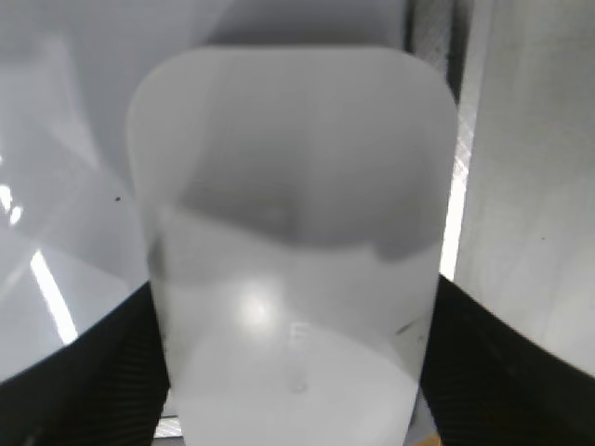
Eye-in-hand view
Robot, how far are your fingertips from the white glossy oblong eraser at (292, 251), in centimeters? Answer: 3.3
